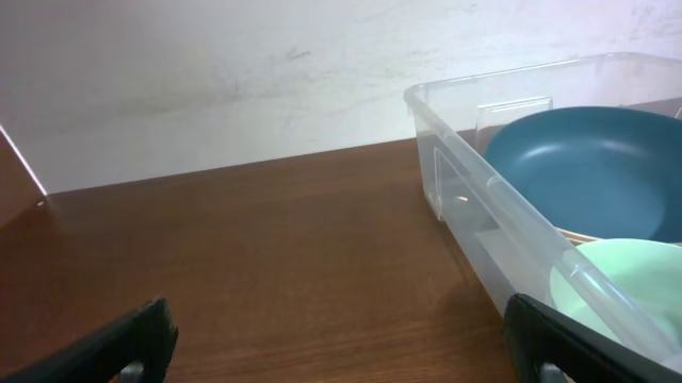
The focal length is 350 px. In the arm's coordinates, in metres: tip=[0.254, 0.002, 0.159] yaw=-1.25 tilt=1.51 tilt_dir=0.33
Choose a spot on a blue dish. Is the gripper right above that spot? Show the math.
Blue dish: pixel (588, 159)
Spot straight below the gripper: below the image
Error right in the image ≈ 0.262 m
Error up in the image ≈ 0.287 m
Image right, in the arm's axes = (cos(yaw), sin(yaw)) = (cos(-1.25), sin(-1.25)) = (0.315, -0.949)
Image up, in the arm's axes = (-sin(yaw), cos(yaw)) = (0.949, 0.315)
Move = error right × image right + error up × image up = 0.262 × (0.315, -0.949) + 0.287 × (0.949, 0.315) = (0.355, -0.158) m
Target = tip + move = (0.254, 0.002) + (0.355, -0.158) = (0.609, -0.156) m
Distance to move = √(0.355² + (-0.158)²) = 0.389 m
Lined up (within 0.02 m)? 0.389 ≥ 0.02, so no
